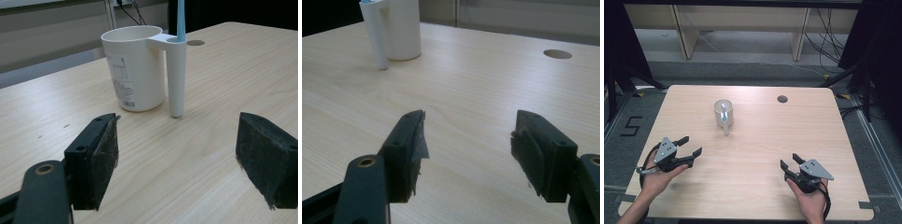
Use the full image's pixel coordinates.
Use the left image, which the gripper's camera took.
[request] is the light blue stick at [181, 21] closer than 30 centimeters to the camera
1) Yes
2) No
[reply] 1
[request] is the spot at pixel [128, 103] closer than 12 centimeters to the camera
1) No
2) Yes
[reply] 1
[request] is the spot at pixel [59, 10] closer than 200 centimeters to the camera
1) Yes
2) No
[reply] 1
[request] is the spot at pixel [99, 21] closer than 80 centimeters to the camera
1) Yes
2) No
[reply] 2
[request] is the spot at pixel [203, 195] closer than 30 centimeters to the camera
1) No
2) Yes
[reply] 2
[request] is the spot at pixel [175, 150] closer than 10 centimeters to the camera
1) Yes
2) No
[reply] 2
